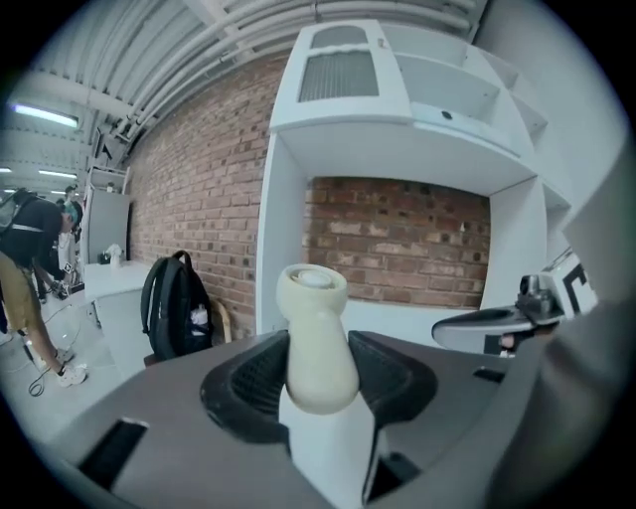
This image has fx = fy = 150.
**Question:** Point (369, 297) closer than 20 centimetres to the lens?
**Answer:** No.

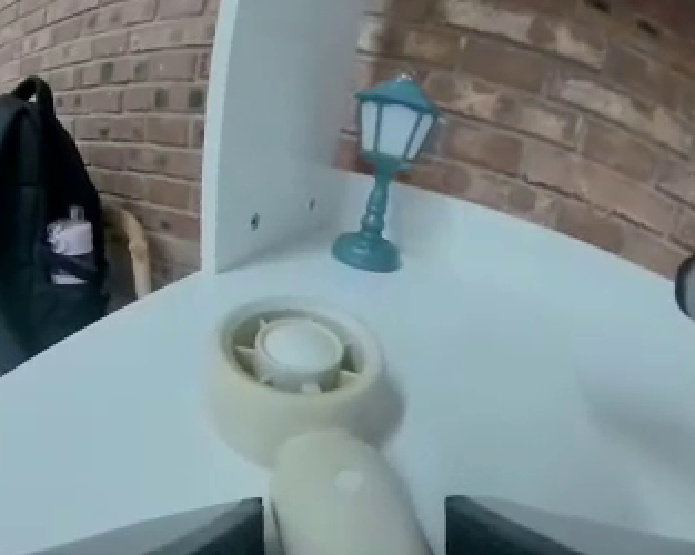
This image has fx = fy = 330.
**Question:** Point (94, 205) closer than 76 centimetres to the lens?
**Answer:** Yes.

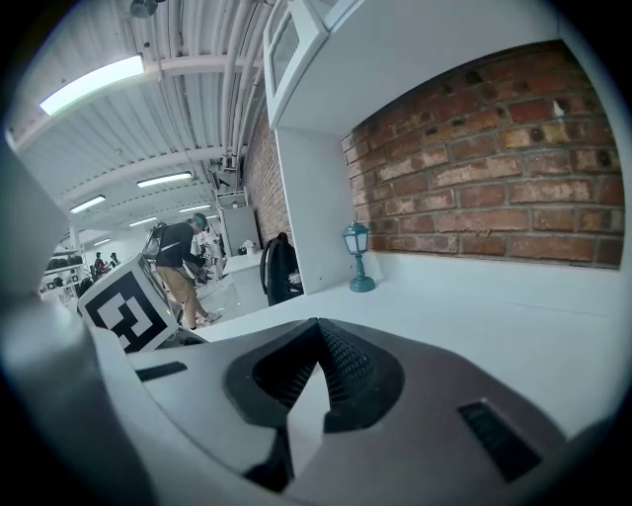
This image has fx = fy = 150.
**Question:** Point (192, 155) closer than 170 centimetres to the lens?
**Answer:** No.

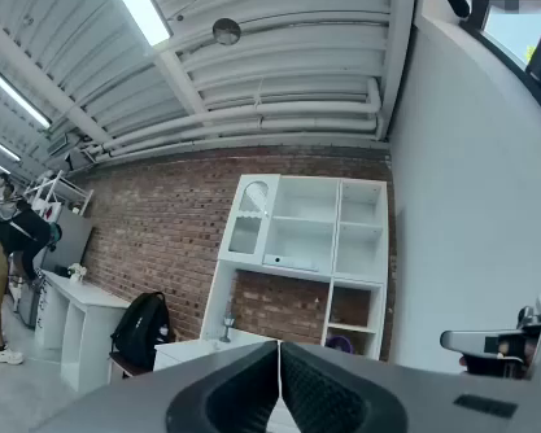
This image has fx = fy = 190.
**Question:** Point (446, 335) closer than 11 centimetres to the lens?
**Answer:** No.

